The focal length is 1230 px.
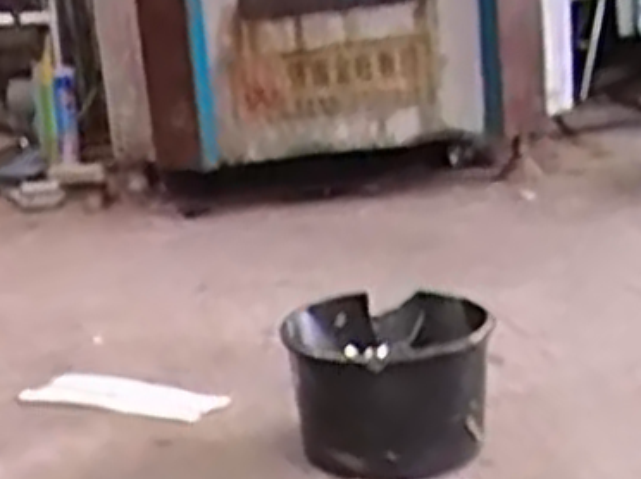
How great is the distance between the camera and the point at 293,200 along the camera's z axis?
2422mm

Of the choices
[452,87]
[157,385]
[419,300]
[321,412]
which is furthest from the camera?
[452,87]

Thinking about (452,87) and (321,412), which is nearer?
(321,412)

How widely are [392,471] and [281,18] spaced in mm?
1339

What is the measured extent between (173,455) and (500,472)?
0.306 meters

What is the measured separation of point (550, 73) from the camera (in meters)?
2.903

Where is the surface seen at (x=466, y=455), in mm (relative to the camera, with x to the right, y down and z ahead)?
(128, 190, 1094)

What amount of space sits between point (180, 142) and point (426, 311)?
108.7 centimetres

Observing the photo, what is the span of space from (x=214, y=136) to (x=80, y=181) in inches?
15.11

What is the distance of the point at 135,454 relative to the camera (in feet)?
3.860

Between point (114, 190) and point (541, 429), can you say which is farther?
point (114, 190)

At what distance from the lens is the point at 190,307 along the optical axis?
64.67 inches

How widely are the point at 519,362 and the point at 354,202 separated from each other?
1022 mm

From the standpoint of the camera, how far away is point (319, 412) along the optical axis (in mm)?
1066

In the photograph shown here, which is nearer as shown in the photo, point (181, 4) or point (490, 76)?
point (181, 4)

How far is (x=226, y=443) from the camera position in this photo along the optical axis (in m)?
1.142

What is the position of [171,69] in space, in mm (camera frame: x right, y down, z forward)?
(-259, -295, 2145)

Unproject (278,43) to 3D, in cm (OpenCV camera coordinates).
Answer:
(-7.9, -36.2, 230.2)

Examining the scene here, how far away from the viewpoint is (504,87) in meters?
2.626

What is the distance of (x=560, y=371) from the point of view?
1.312 metres

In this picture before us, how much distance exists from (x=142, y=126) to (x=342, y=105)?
378mm

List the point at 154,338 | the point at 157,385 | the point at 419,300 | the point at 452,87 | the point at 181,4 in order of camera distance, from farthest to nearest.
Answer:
1. the point at 452,87
2. the point at 181,4
3. the point at 154,338
4. the point at 157,385
5. the point at 419,300

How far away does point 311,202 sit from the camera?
2350 millimetres
